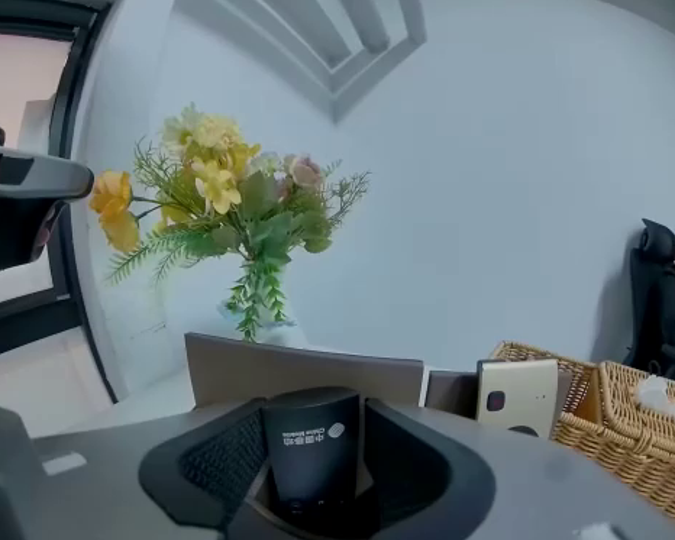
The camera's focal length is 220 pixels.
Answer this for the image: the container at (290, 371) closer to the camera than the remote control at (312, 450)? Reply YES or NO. NO
